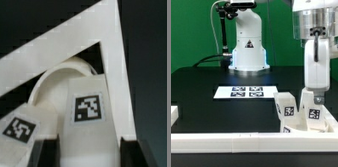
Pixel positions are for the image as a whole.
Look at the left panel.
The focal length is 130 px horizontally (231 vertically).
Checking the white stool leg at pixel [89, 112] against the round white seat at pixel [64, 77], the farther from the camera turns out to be the round white seat.
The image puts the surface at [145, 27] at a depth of 16.1 centimetres.
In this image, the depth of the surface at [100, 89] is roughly 11.0 centimetres.
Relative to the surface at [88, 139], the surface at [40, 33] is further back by 8.5 centimetres.
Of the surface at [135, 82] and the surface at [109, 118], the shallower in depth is the surface at [109, 118].
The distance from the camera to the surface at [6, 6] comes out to 16.2 centimetres.
